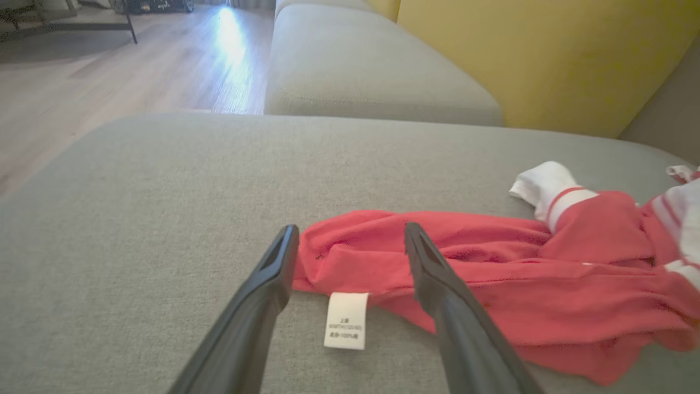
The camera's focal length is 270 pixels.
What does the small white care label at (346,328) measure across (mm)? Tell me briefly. About 23 mm across.
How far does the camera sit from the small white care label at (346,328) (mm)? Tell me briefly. It's roughly 154 mm from the lens.
